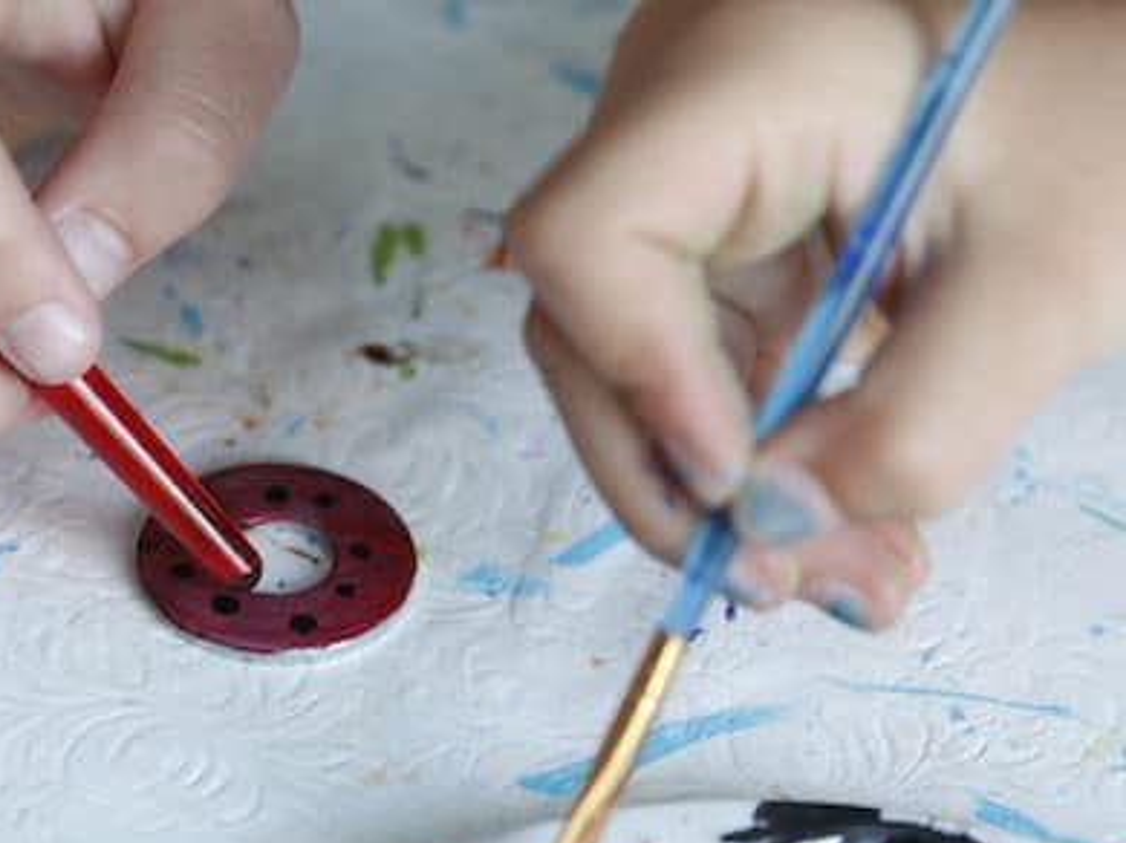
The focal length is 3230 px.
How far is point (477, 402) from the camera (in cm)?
47.0
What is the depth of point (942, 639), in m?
0.430
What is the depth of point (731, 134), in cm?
35.9
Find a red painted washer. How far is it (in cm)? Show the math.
Pixel: (295, 613)
Opposite edges: (145, 584), (411, 547)
Apparent size = √((411 - 145)² + (584 - 547)²) = 269 px
True size ≈ 3.6 cm
Distance = focal length × true size / apparent size = 3230 × 3.6 / 269 = 43.2 cm
